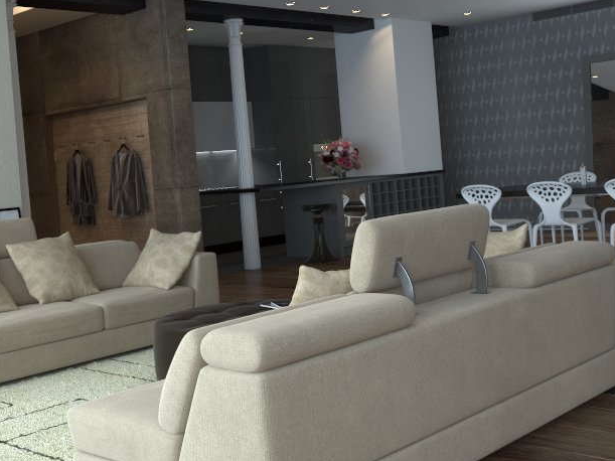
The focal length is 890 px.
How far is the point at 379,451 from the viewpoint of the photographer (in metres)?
2.87

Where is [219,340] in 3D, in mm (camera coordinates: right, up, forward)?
(-254, -317, 2593)

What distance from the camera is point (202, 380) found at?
2647mm

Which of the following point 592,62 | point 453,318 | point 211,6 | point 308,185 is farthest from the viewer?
point 592,62

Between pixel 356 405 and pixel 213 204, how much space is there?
9.71 m

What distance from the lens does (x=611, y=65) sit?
11.7 m

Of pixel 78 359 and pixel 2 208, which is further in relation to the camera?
pixel 2 208

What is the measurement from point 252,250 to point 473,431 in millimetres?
7157

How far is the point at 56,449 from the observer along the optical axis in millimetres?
3855

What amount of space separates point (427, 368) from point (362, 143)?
9.30 meters

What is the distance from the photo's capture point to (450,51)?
13.2 m

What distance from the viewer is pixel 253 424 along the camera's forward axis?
2.52m

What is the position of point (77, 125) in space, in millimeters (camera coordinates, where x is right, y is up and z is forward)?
(-2680, 1220, 10192)

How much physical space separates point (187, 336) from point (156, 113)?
6647mm

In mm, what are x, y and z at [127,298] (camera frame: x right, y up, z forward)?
(-1178, -444, 5814)

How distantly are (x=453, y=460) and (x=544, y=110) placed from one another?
9.92 m

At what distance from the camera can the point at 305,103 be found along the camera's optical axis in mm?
13789

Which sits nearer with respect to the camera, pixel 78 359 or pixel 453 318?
pixel 453 318

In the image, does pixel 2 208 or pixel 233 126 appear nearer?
pixel 2 208

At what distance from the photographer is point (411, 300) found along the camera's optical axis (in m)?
3.04

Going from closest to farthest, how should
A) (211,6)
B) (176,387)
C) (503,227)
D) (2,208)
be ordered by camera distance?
(176,387), (2,208), (503,227), (211,6)

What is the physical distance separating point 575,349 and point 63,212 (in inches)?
308

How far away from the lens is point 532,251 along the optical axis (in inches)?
158
